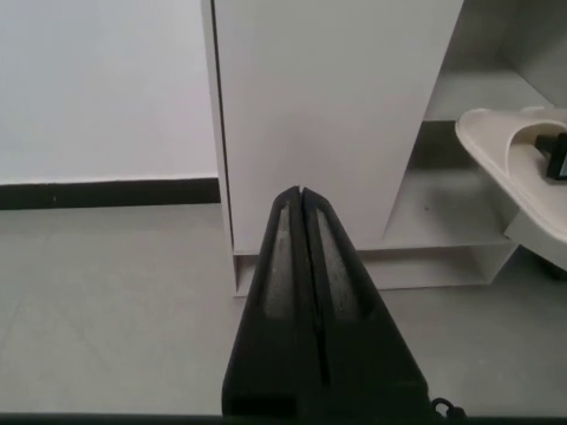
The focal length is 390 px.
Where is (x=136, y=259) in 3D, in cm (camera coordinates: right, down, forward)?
(-32.2, 10.2, 81.2)

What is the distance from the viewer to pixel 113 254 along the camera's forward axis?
0.81 metres

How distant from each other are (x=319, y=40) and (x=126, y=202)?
0.64 m

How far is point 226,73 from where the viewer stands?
43.1 cm

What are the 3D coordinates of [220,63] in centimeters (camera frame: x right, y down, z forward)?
(-7.1, -16.6, 42.1)

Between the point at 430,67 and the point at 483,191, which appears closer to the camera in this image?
the point at 430,67

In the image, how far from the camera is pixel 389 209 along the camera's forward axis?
0.62m

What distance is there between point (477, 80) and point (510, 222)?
27.1 centimetres

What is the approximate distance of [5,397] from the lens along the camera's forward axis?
62.5 centimetres

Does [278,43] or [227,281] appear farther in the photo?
[227,281]

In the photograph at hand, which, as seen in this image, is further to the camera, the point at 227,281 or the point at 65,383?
the point at 227,281

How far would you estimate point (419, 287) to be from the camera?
826 millimetres

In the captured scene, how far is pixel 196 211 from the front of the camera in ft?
2.94

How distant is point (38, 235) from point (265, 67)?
70.0 cm

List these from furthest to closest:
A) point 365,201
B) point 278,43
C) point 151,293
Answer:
point 151,293
point 365,201
point 278,43

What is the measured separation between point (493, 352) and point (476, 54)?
1.896 ft

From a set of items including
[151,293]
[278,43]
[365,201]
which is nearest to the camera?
[278,43]

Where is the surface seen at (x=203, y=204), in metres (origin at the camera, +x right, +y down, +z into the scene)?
(-0.194, -0.018, 0.909)

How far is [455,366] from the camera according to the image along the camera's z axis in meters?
0.72

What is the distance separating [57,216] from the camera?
863 mm

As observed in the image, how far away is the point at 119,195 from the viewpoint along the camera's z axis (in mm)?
867

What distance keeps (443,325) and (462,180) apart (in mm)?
308

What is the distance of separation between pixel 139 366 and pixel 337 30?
63.0 cm
